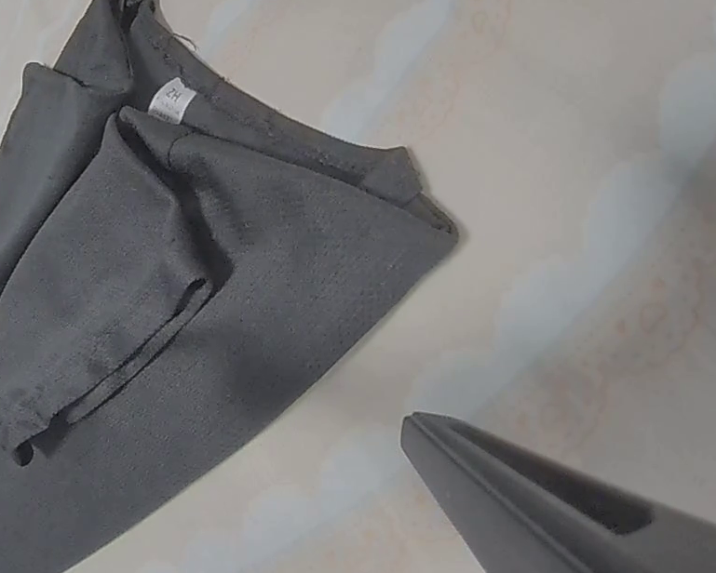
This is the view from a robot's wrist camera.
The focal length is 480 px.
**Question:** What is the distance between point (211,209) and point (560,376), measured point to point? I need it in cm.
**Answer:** 11.2 centimeters.

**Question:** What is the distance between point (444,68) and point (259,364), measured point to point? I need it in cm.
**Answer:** 9.9 centimeters.

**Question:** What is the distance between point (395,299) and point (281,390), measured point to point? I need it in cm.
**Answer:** 4.1 centimeters.

